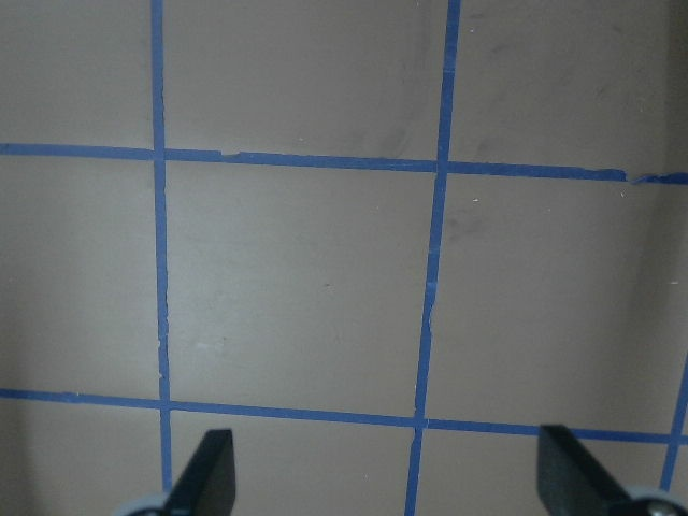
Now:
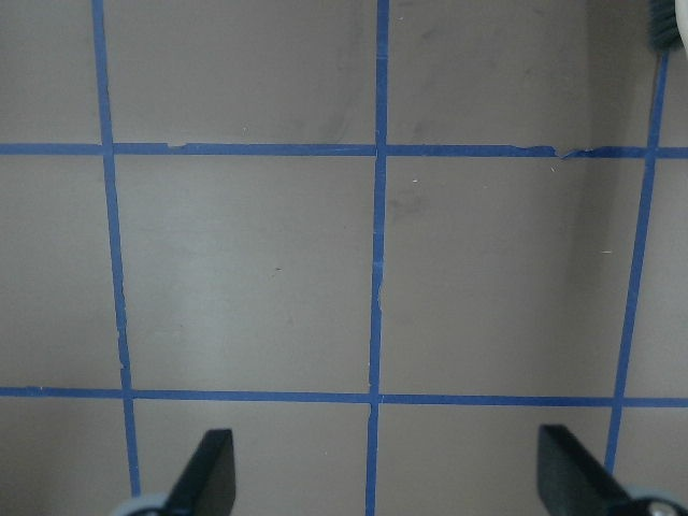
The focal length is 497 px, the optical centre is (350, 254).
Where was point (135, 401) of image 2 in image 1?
[173, 412]
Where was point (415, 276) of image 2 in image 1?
[470, 299]
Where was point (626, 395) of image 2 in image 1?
[683, 432]
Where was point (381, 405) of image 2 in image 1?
[425, 430]
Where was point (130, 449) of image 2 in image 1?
[165, 461]
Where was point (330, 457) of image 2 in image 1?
[369, 480]
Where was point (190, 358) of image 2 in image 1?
[232, 372]
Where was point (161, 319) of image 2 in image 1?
[204, 331]
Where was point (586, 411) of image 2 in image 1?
[640, 446]
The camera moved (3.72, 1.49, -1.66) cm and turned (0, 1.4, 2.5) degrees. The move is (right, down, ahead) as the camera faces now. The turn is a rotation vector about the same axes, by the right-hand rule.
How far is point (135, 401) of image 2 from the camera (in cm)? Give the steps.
In image 1: (173, 412)
Lens distortion: small
With the camera's turn undone = (173, 412) rotated by (0, -1.4, -2.5) degrees = (166, 421)
Disparity in x = 166 − 135 = 31 px
Pixels from centre = 166 − 350 = -184 px
Depth = (focal length × move right − pixels from centre × move ahead) / disparity = (497 × 3.72 − (-184) × (-1.66)) / 31 = (1848.84 − 305.44) / 31 = 1543.4 / 31 = 49.8 cm
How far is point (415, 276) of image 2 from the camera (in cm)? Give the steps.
In image 1: (470, 299)
Lens distortion: small
With the camera's turn undone = (470, 299) rotated by (0, -1.4, -2.5) degrees = (459, 294)
Disparity in x = 459 − 415 = 44 px
Pixels from centre = 459 − 350 = 109 px
Depth = (focal length × move right − pixels from centre × move ahead) / disparity = (497 × 3.72 − 109 × (-1.66)) / 44 = (1848.84 − (-180.94)) / 44 = 2029.78 / 44 = 46.1 cm
